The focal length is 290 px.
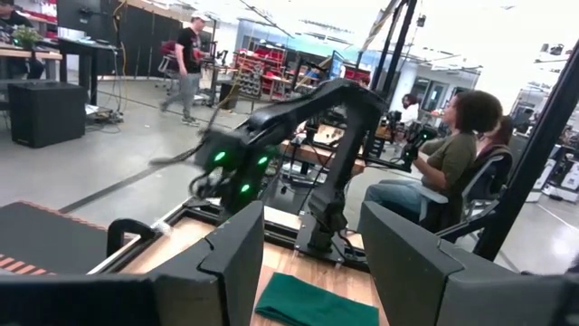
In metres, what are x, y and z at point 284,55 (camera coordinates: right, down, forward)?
(-0.124, -1.966, 5.248)

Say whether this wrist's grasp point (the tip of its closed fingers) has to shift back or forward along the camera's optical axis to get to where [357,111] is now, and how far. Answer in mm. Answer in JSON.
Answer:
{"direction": "forward", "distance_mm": 479}

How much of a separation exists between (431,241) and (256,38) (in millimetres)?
5776

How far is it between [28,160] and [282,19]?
418.9 cm

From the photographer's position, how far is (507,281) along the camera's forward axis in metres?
0.04

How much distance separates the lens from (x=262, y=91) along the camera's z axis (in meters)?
5.53

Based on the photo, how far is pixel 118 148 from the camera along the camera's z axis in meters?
3.26

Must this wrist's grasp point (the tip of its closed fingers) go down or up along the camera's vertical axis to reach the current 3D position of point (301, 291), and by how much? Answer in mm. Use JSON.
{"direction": "down", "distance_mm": 235}

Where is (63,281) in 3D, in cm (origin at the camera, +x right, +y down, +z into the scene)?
(-2.7, 1.4, 3.4)

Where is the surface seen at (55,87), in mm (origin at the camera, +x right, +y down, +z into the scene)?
(-2348, -776, 2884)

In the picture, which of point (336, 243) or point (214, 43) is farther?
point (214, 43)

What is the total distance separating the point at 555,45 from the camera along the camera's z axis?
4272mm

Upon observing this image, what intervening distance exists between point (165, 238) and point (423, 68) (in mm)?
5131

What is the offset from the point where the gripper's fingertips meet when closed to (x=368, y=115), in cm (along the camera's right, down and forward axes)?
(14.5, -11.9, 47.9)

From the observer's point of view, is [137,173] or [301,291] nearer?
[301,291]

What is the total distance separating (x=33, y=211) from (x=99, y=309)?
2.60m

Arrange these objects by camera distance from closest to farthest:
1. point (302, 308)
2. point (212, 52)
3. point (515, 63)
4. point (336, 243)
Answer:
point (302, 308), point (336, 243), point (515, 63), point (212, 52)

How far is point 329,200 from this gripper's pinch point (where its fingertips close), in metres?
0.59

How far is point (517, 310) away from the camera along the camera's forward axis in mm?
42

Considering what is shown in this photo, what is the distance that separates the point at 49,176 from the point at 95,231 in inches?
38.57

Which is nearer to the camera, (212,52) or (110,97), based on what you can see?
(110,97)

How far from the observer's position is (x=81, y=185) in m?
2.42

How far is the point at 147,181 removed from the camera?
2739 mm

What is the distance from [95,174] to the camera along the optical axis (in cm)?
264.3

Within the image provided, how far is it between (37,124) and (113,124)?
125.2 centimetres

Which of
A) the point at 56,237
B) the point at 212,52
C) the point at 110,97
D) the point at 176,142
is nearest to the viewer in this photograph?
the point at 56,237

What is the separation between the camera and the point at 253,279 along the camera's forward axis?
0.09 meters
